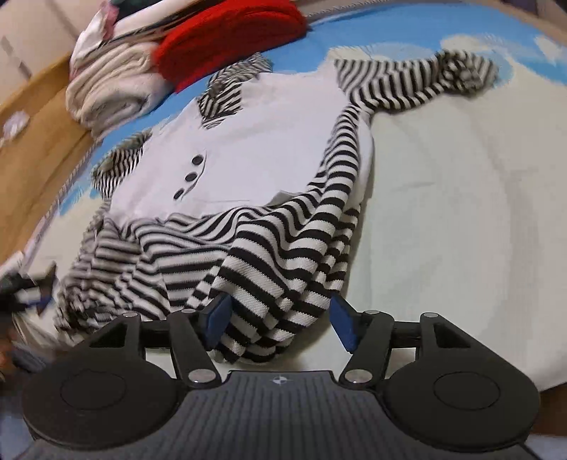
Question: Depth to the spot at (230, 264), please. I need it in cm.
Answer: about 15.6 cm

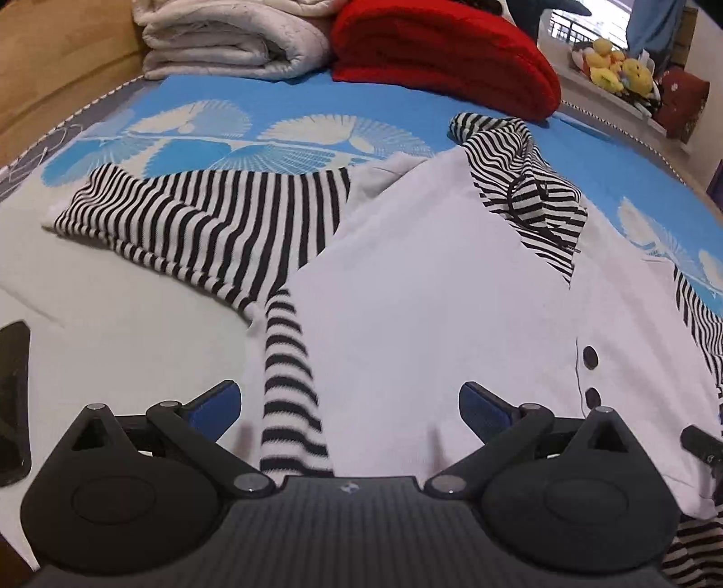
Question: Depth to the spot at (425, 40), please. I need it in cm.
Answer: about 56.6 cm

